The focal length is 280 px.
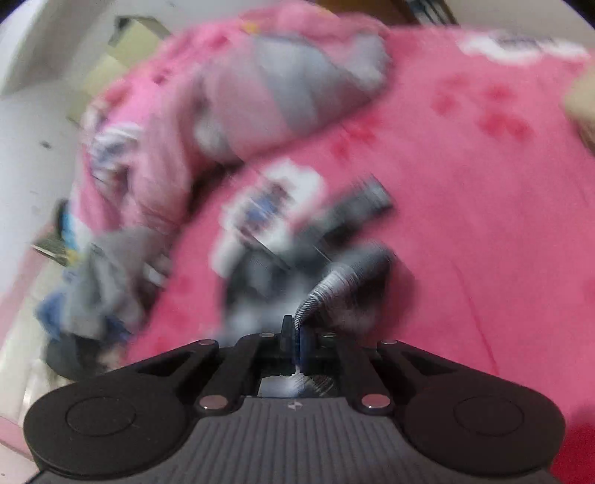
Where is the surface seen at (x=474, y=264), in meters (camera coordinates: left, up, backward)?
(-0.115, -0.005, -0.156)

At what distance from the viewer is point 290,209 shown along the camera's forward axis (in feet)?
1.20

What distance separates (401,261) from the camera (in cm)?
20.1

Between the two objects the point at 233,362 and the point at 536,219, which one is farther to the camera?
the point at 536,219

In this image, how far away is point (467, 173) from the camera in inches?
7.89

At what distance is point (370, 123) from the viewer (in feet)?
1.19

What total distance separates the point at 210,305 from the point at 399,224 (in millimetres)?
280

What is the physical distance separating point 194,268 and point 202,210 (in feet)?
0.70

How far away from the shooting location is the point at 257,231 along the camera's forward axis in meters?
0.40

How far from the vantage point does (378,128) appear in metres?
0.34

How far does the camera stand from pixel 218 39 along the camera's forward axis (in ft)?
2.11

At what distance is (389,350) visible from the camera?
7.9 cm

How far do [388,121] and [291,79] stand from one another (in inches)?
6.40

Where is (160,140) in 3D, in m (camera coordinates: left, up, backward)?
(0.309, 0.258, -0.528)

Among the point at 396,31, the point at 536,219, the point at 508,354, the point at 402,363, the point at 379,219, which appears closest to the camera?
the point at 402,363

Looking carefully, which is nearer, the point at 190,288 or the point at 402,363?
the point at 402,363

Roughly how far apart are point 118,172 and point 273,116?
54.2cm
